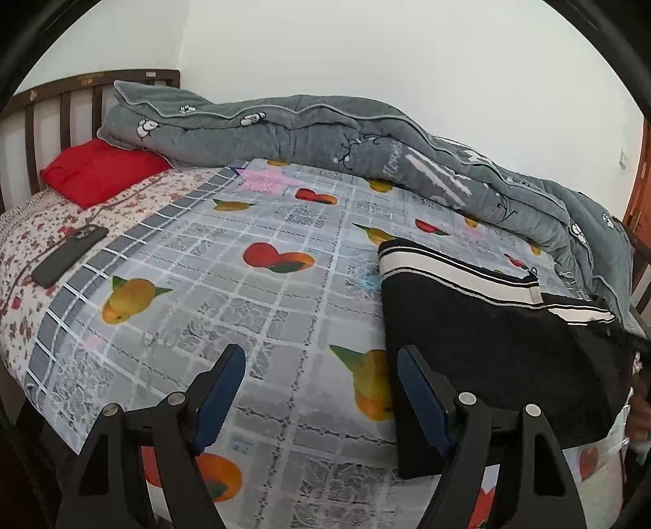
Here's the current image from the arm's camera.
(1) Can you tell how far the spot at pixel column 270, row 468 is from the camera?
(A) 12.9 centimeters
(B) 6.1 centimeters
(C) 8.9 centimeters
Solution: A
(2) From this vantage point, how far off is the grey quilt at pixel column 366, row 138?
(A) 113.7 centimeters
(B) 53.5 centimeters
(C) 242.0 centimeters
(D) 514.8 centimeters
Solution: B
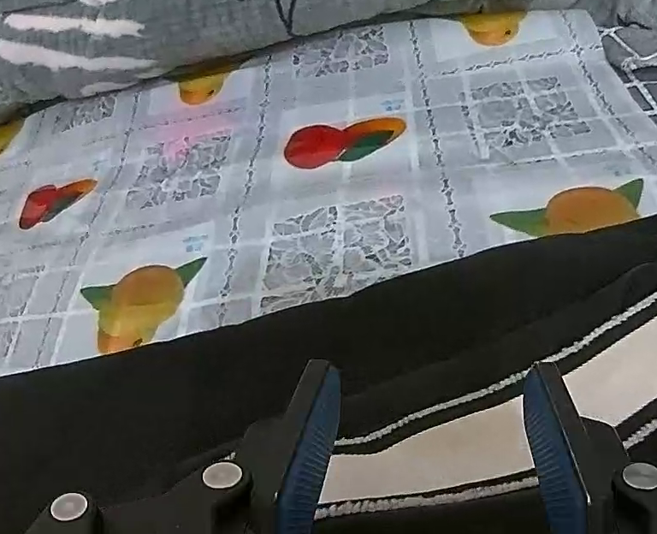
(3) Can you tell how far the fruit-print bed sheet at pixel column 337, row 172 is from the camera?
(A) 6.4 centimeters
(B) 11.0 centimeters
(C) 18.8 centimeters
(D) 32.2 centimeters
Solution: D
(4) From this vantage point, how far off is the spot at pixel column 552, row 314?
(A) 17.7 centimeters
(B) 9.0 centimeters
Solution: A
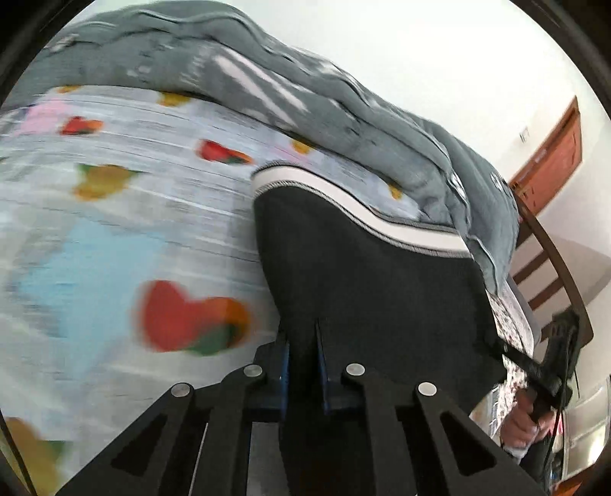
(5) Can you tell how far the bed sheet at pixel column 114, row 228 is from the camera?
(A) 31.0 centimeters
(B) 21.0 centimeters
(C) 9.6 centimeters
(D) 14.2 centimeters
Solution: D
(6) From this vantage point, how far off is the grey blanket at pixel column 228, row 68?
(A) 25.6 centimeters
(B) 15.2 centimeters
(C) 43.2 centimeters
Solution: A
